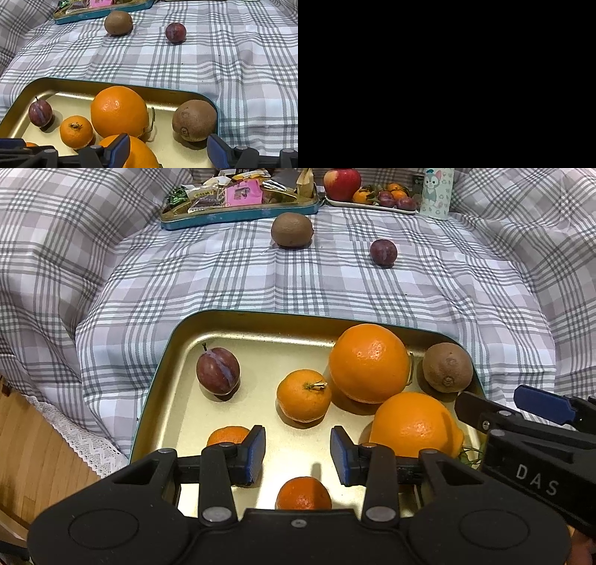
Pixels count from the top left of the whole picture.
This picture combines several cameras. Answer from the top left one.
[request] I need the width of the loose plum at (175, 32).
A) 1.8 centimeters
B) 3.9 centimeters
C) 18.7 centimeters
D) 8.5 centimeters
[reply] B) 3.9 centimeters
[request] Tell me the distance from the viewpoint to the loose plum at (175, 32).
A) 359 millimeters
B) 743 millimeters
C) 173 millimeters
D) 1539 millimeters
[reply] A) 359 millimeters
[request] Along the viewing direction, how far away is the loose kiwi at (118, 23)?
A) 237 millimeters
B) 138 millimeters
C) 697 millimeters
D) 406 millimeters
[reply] D) 406 millimeters
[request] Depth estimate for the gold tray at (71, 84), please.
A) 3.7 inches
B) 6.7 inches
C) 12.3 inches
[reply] C) 12.3 inches
